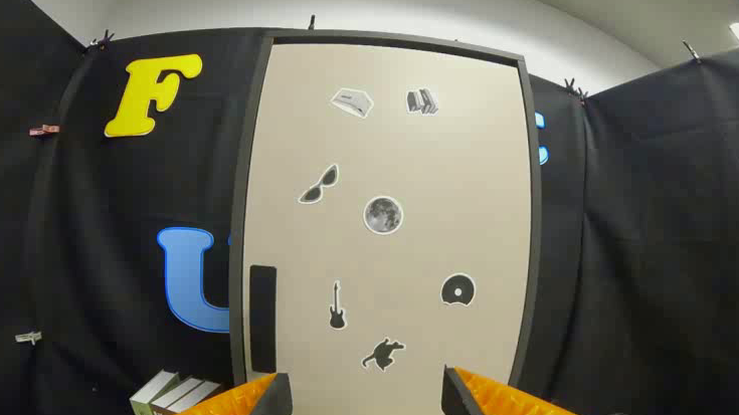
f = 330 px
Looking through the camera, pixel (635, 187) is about 31.5 inches away.
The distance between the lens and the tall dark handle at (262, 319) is 12.4 inches.
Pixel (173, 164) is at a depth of 28.6 inches.
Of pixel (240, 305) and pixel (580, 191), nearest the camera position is pixel (240, 305).
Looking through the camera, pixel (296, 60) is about 13.9 inches away.
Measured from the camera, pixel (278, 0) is 37.4 inches away.
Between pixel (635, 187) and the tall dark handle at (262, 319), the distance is 43.4 inches.
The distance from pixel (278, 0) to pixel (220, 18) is 8.8 inches.
